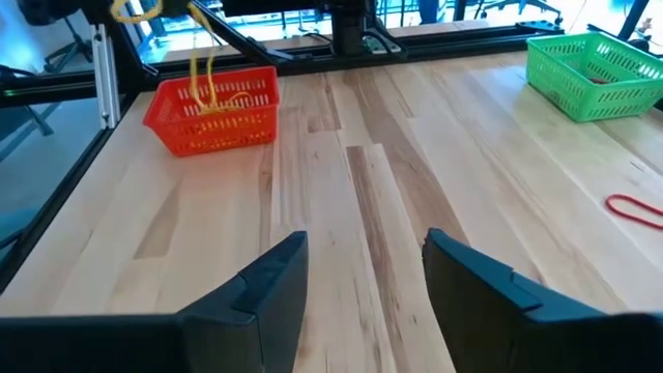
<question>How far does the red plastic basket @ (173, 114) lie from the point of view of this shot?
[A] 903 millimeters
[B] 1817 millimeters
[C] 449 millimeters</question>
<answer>C</answer>
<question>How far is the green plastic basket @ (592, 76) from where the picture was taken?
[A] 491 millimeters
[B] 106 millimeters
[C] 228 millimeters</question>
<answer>A</answer>
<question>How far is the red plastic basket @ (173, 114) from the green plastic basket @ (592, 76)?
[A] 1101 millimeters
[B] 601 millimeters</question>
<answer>B</answer>
